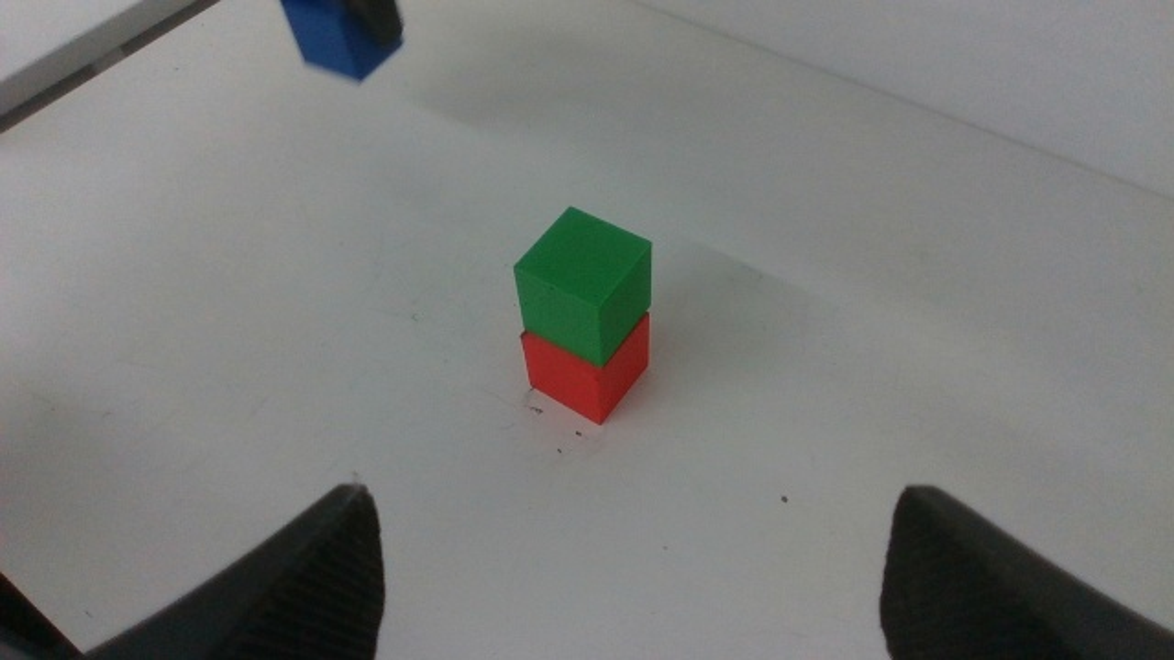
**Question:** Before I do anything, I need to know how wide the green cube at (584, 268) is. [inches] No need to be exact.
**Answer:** approximately 3 inches

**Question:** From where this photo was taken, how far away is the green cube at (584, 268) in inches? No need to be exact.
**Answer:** approximately 16 inches

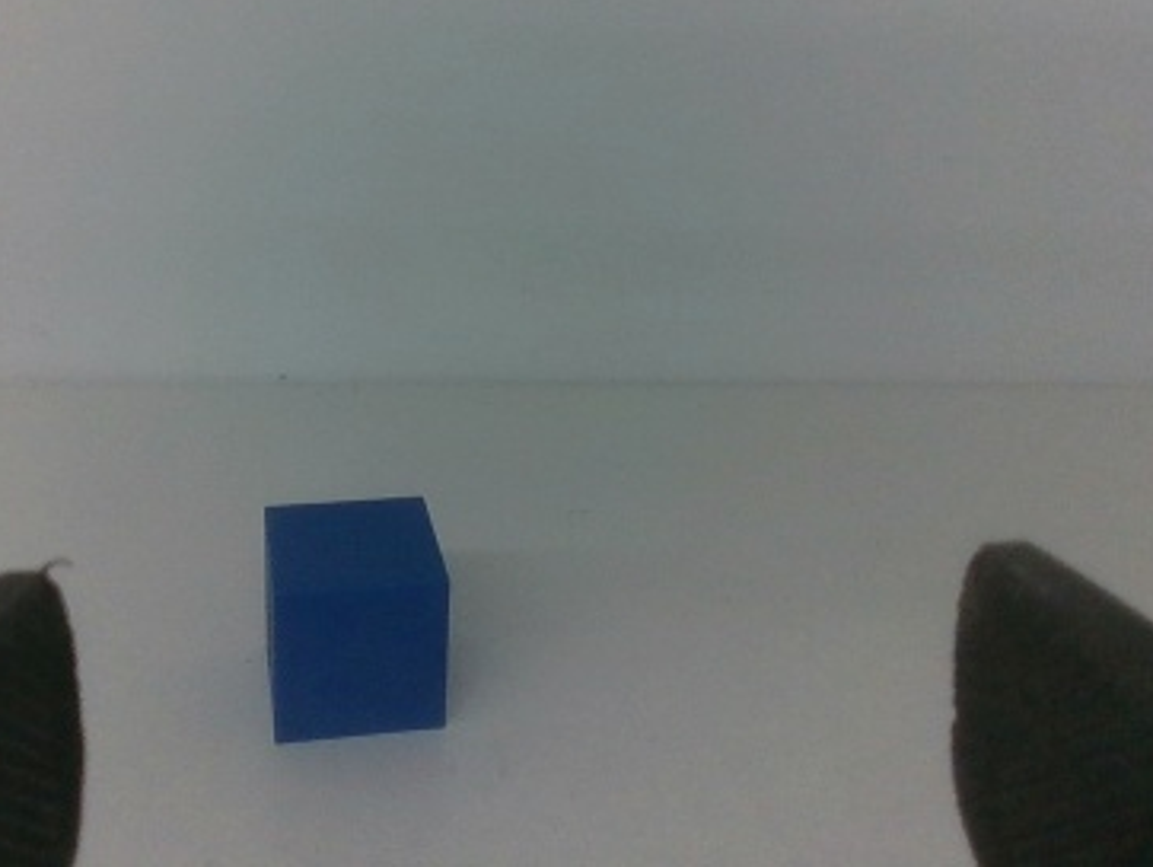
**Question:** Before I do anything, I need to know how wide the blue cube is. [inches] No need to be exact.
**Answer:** approximately 2 inches

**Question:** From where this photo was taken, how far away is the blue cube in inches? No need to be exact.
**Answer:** approximately 17 inches

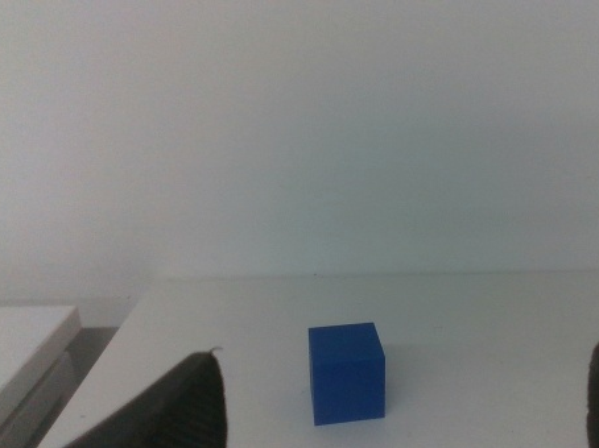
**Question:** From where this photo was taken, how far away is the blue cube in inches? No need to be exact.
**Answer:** approximately 16 inches

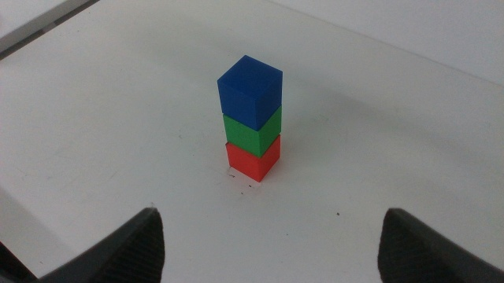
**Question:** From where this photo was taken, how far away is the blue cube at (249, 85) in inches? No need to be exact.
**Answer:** approximately 14 inches

